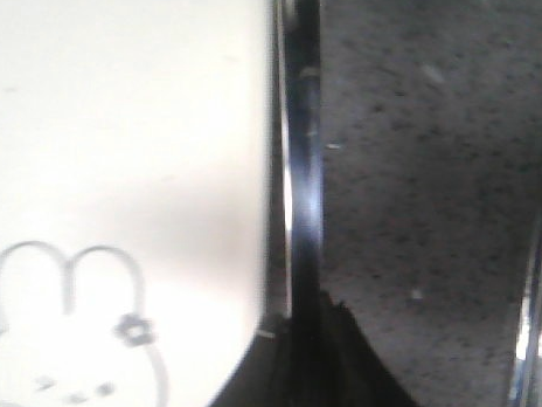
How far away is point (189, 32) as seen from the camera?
171 millimetres

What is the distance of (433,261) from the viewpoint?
0.591ft

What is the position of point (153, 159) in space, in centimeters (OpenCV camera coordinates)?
(-3.6, -1.3, 17.8)

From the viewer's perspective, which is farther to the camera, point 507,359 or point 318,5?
point 507,359

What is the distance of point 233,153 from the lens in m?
0.176

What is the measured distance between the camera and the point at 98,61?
0.174 meters

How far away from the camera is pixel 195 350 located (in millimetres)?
187

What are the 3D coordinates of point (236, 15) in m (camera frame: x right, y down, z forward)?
(-0.010, -0.055, 0.169)

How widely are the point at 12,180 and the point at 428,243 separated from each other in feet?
0.427

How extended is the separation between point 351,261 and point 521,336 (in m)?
0.060

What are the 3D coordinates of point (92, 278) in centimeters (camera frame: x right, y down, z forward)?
(-5.6, 2.4, 18.5)

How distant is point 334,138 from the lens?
0.176 metres

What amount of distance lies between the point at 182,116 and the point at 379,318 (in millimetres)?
89

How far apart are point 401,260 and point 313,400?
69mm

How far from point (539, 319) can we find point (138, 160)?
0.135 meters

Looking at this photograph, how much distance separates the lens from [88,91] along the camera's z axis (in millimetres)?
176

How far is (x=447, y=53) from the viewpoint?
6.69 inches

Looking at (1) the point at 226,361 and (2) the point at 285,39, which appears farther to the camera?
(1) the point at 226,361

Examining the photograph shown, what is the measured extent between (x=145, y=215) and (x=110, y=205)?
0.011 m

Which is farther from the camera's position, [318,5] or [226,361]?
[226,361]

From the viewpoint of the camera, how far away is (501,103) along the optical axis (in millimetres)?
171
